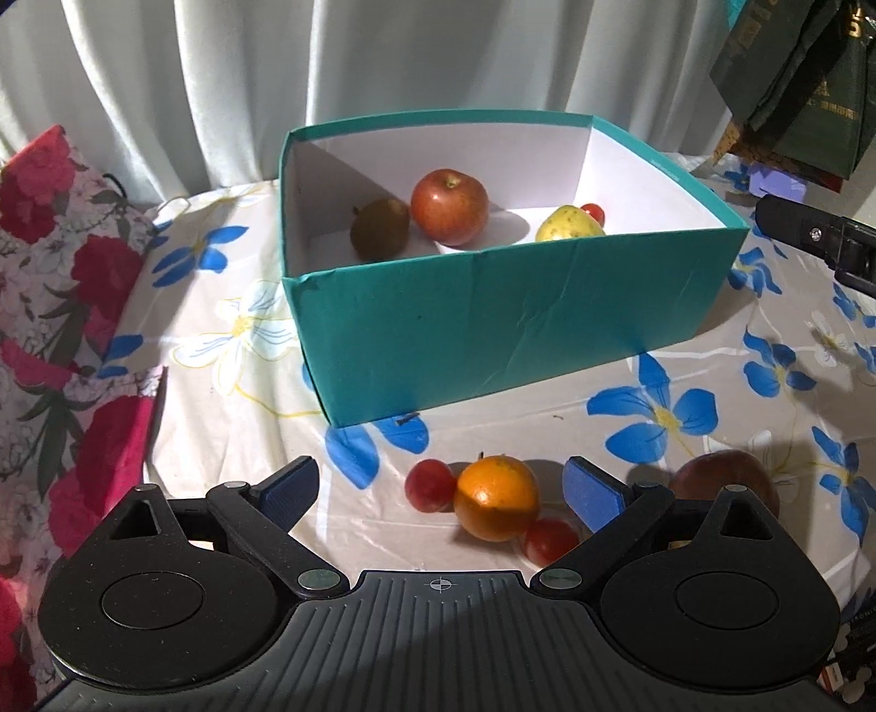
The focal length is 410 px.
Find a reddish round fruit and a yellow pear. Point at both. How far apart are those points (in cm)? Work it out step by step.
Reddish round fruit: pixel (430, 485), depth: about 18.9 cm
Yellow pear: pixel (570, 225), depth: about 27.5 cm
Difference in the image plane: about 18.7 cm
Depth difference = 27.5 - 18.9 = 8.6 cm
Total distance = sqrt(difference in the image plane^2 + depth difference^2) = sqrt(18.7^2 + 8.6^2) = 20.6 cm
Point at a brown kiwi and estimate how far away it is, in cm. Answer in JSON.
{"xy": [381, 229], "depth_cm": 31.1}
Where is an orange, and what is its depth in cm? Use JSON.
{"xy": [497, 497], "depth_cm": 17.0}
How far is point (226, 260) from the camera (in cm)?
33.2
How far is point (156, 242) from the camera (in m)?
0.359
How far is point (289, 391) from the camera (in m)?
0.245
